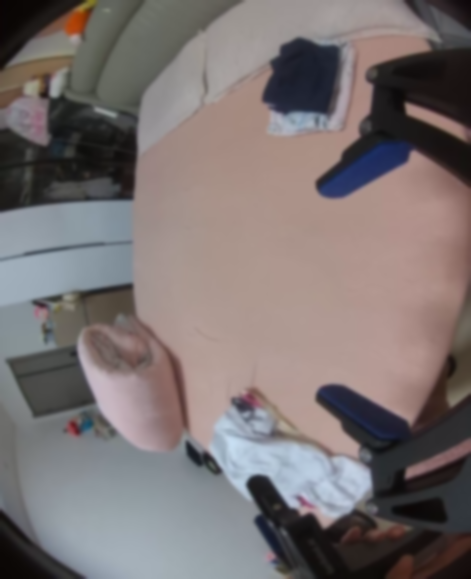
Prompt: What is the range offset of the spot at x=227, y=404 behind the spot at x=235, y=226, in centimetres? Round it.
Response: Roughly 15 centimeters.

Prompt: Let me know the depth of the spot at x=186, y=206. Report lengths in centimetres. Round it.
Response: Roughly 67 centimeters.

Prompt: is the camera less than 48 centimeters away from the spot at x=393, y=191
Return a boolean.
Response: True

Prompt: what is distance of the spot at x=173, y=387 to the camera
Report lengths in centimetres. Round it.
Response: Roughly 88 centimeters.

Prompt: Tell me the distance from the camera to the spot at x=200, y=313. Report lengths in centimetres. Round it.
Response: Roughly 69 centimeters.

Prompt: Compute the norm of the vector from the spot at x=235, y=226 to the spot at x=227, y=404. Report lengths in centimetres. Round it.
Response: Roughly 56 centimeters.

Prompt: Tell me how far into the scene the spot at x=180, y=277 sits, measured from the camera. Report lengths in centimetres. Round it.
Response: Roughly 75 centimeters.

